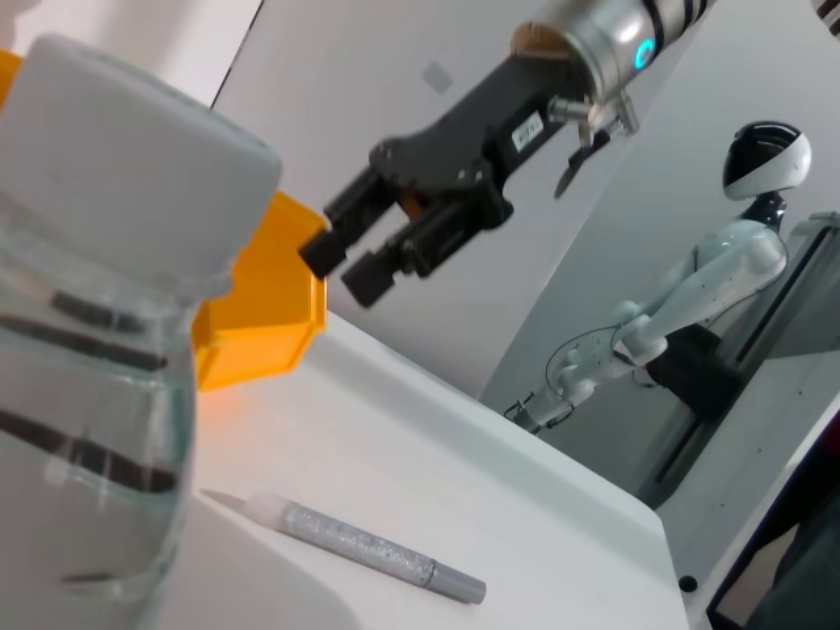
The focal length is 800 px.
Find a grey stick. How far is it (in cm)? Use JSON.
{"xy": [356, 544], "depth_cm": 39.3}
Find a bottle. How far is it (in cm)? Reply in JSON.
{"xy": [92, 395], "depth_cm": 9.6}
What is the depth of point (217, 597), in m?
0.314
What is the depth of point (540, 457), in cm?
72.8
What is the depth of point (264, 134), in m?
0.849
